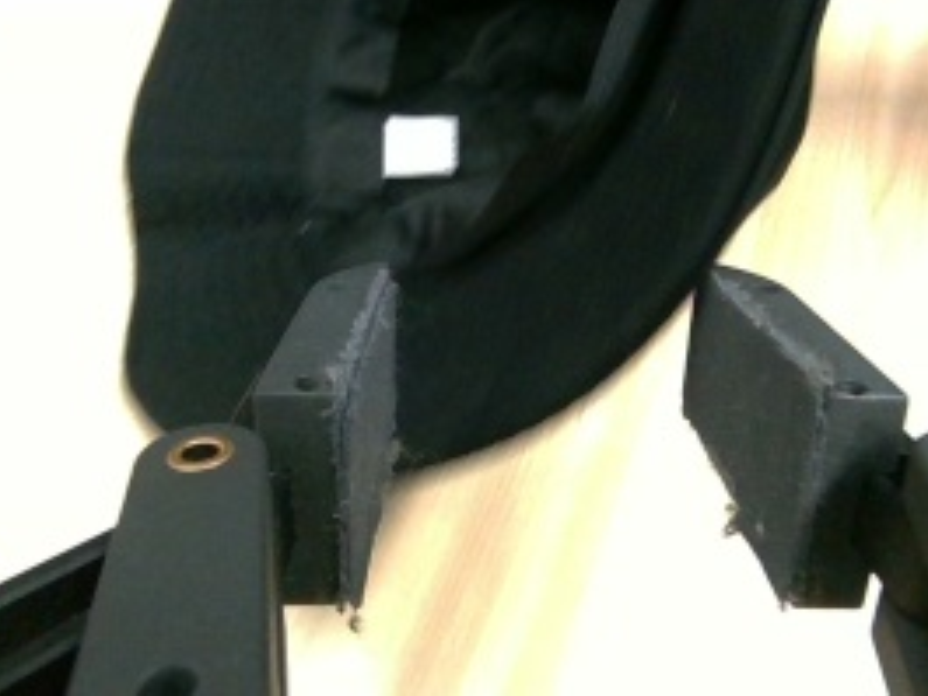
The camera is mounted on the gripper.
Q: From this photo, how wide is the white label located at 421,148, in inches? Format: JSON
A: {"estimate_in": 1.2}
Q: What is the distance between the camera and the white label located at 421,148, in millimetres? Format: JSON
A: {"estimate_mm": 302}
